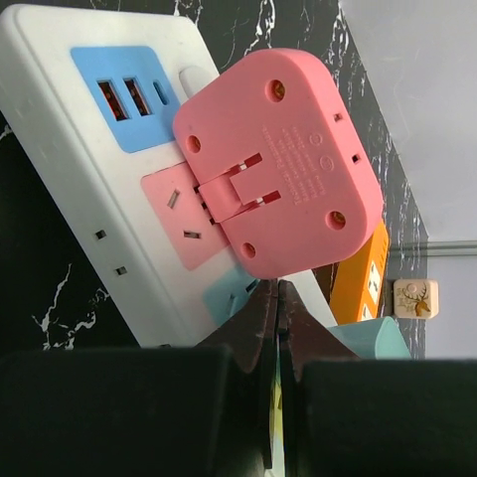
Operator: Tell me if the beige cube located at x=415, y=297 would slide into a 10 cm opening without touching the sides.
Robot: Yes
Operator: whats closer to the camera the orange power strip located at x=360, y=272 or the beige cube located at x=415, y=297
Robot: The orange power strip
